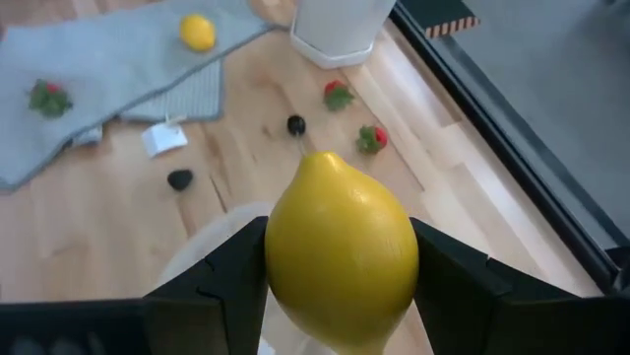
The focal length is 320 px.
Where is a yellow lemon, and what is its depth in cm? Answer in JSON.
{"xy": [339, 250], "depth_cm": 7.9}
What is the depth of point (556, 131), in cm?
171.0
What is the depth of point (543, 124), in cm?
172.0
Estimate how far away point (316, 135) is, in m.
0.416
